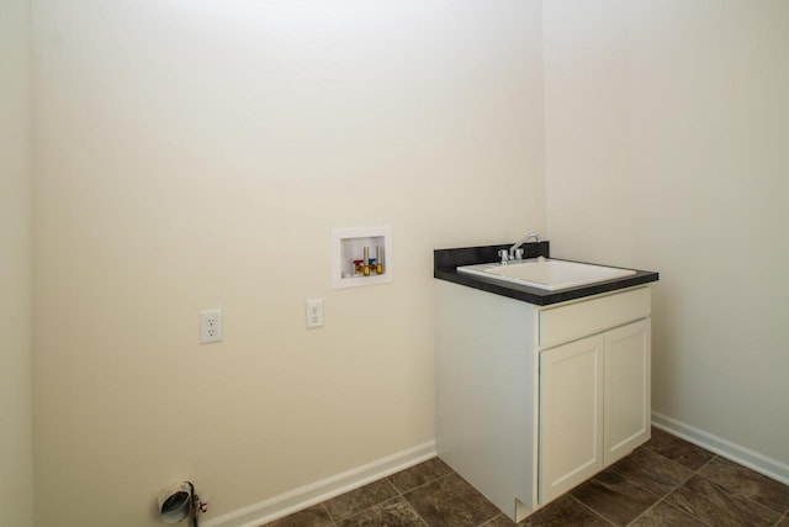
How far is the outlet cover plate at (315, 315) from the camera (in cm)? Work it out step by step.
Edges: (314, 299), (314, 328)
Physical size ≈ 11.7 cm
Apparent size = 328 − 299 = 29 px
Focal length ≈ 420 px
Distance = focal length × physical size / apparent size = 420 × 11.7 / 29 = 169.4 cm
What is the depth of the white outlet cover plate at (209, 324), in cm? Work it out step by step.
Edges: (211, 309), (210, 343)
Physical size ≈ 11.7 cm
Apparent size = √((211 − 210)² + (343 − 309)²) = 34 px
Distance = focal length × physical size / apparent size = 420 × 11.7 / 34 = 144.5 cm
